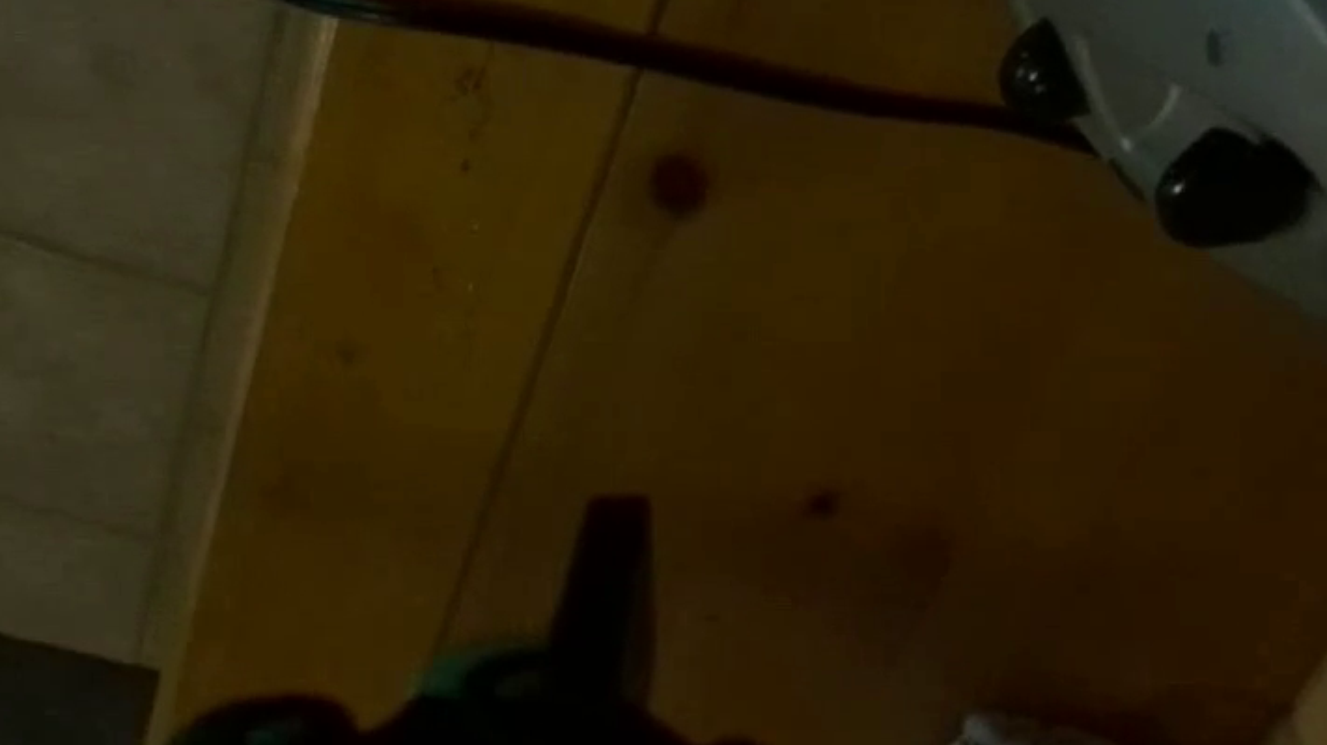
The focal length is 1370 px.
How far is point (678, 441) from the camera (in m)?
0.458
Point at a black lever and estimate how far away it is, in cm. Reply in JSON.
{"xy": [1236, 185], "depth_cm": 25.3}
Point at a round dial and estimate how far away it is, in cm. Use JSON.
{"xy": [1044, 71], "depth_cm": 29.8}
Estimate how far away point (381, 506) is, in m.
0.462
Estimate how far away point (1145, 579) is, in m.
0.506
